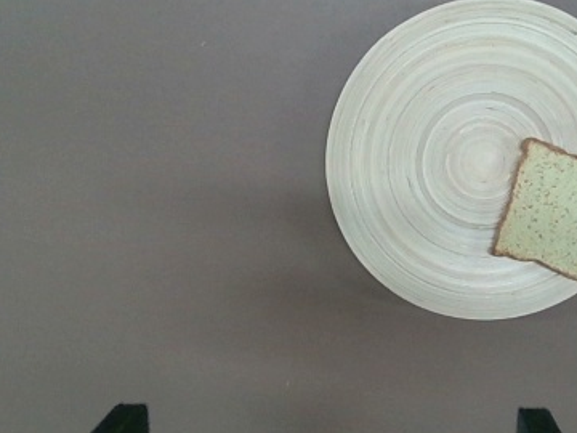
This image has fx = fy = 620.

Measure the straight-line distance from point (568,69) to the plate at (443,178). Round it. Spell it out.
fifteen centimetres
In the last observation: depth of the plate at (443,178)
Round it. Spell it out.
fifty-eight centimetres
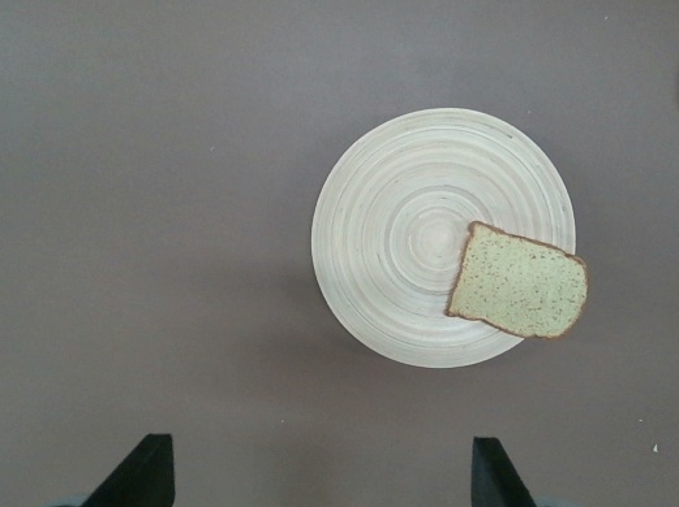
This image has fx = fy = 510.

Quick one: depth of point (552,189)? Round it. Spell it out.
fifty-five centimetres
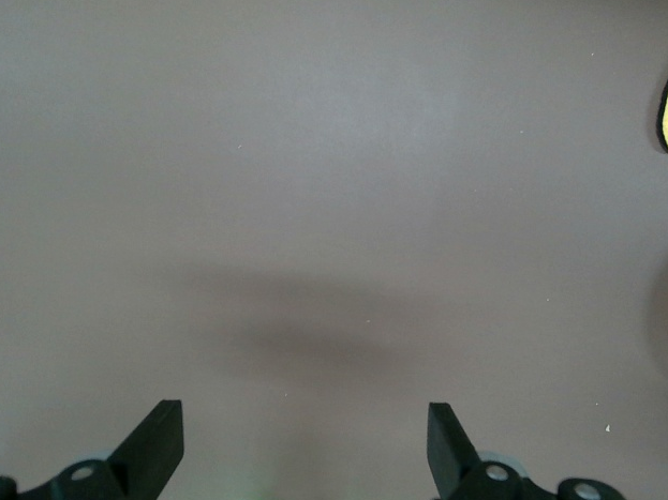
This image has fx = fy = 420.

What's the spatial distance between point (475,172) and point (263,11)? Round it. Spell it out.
thirty-four centimetres
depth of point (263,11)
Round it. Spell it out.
fifty-three centimetres
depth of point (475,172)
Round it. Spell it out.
fifty-five centimetres
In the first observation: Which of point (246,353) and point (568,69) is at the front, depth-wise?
point (568,69)
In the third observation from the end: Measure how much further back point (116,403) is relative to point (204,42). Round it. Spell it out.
eleven centimetres
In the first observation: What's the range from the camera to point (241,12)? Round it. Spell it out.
fifty-nine centimetres
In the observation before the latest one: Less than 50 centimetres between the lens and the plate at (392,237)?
no
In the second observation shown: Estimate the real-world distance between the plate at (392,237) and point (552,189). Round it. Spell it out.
nineteen centimetres
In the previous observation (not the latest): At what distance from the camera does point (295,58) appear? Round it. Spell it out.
fifty-eight centimetres
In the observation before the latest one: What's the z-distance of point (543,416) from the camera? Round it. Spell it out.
sixty-three centimetres
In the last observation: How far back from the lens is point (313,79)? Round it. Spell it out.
fifty-four centimetres
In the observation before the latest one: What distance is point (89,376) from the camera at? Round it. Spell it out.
sixty-seven centimetres
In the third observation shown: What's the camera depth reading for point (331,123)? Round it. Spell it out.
fifty-four centimetres
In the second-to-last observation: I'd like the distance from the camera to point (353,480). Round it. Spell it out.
sixty-seven centimetres
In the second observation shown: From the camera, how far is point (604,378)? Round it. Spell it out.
sixty-one centimetres
